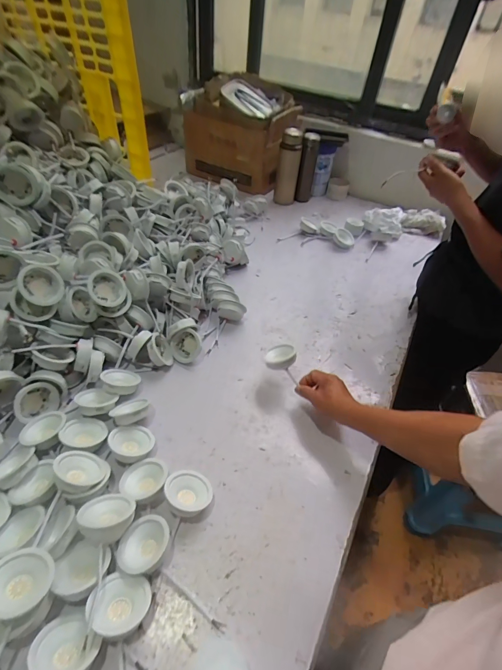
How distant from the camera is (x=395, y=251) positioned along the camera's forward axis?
3.740ft

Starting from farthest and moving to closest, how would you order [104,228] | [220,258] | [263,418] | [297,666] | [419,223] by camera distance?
[419,223], [220,258], [104,228], [263,418], [297,666]

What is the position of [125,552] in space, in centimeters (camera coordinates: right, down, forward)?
(-16.8, 29.1, 46.6)

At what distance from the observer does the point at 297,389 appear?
0.641 m

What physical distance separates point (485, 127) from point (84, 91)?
93.9 cm

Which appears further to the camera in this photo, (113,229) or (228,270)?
(228,270)

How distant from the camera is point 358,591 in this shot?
1.106 meters

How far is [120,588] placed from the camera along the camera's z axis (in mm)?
440

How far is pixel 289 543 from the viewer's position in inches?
20.08

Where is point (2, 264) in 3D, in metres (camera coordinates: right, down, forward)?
(-0.421, -0.120, 0.592)

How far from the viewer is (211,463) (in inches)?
23.04

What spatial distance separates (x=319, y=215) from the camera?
49.42 inches

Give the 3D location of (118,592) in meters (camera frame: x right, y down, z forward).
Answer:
(-0.165, 0.322, 0.437)

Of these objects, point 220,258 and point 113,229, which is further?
point 220,258

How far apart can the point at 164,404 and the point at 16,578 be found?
1.014 ft

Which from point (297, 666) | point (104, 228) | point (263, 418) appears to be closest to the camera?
point (297, 666)

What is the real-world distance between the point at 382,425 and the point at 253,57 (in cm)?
136.1

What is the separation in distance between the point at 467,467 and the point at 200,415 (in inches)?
16.98

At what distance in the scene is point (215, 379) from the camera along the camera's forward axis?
707 mm

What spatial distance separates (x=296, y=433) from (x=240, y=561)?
0.728 ft

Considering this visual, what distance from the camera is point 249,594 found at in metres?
0.463

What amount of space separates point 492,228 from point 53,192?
845 mm

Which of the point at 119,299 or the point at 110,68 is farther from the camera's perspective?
the point at 110,68
